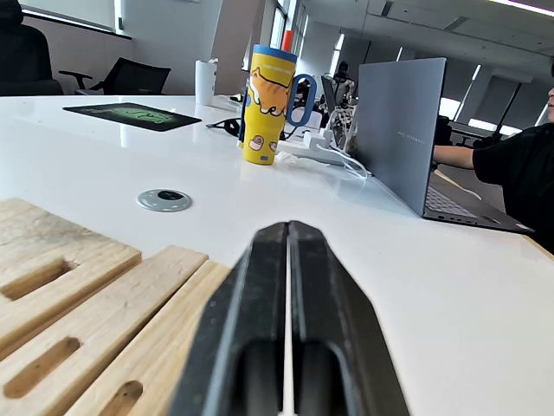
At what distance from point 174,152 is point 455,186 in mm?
689

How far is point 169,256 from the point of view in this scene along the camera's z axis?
18.9cm

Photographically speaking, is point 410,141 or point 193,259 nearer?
point 193,259

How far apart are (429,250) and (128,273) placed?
0.341 meters

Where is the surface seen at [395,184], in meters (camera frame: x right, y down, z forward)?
(0.225, -0.072, 0.522)

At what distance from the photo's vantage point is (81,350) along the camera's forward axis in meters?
0.120

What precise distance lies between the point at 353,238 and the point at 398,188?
244 millimetres

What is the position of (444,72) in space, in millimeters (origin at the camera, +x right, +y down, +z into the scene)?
(208, -190, 337)

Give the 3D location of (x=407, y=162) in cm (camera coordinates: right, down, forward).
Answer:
(22.0, -10.2, 46.2)

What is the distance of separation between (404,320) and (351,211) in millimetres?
217

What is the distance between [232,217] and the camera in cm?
31.4

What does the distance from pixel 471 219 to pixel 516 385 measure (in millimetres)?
349

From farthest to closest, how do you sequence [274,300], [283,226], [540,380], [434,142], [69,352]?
[434,142] > [540,380] > [69,352] > [283,226] > [274,300]

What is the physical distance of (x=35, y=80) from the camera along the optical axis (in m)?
1.250

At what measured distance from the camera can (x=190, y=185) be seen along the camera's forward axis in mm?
370

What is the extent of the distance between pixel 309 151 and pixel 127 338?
22.36 inches

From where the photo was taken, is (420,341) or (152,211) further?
(152,211)

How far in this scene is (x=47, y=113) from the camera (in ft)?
1.800

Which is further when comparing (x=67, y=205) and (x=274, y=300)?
(x=67, y=205)

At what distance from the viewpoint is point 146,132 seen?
579 mm

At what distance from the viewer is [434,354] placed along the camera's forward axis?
0.632ft

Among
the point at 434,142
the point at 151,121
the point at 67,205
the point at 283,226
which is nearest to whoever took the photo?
the point at 283,226

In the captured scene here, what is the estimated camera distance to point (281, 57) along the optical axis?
0.455 m
